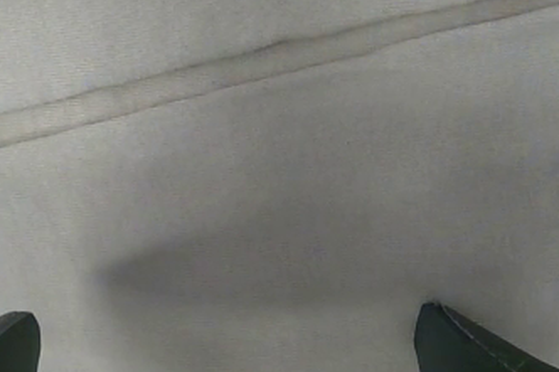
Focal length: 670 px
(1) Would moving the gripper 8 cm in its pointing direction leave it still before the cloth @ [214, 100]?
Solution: no
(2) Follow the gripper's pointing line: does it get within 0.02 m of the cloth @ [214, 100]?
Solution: no
